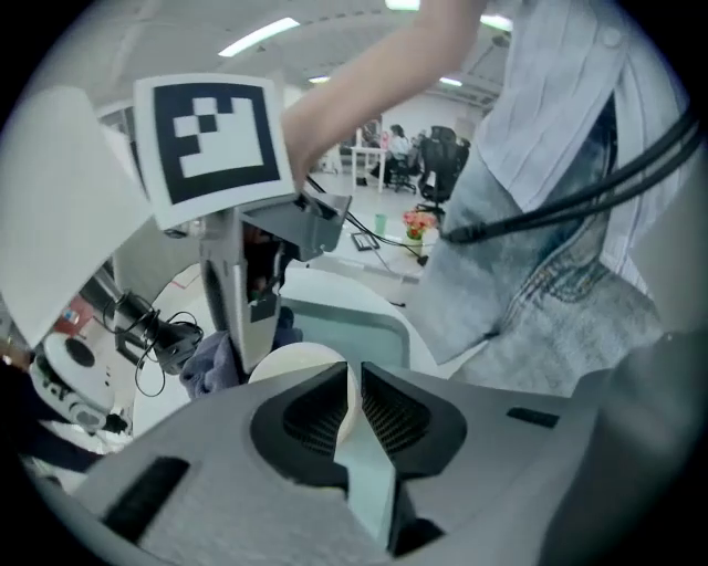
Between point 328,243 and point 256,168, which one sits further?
point 328,243

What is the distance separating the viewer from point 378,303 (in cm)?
27.4

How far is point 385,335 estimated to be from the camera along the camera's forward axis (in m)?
0.232

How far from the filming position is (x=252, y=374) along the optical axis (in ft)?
0.382

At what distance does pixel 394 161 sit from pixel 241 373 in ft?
12.760

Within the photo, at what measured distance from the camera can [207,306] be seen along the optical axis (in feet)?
0.825

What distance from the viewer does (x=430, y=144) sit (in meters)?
1.670

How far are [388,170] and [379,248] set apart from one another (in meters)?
3.158

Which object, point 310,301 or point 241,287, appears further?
point 310,301

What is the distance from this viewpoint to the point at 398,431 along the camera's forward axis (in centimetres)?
5.2

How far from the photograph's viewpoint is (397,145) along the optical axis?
2.744m

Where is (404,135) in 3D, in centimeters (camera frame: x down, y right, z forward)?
(-293.4, 100.6, 262.9)

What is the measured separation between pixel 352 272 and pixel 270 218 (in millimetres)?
683

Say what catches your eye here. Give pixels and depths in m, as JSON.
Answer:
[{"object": "mug", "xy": [290, 359], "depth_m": 0.106}]

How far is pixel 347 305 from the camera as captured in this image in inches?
10.62

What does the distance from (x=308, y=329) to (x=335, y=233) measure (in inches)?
6.00

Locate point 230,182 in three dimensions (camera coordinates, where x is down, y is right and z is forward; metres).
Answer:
(-0.049, -0.061, 0.065)

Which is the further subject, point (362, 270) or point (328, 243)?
point (362, 270)
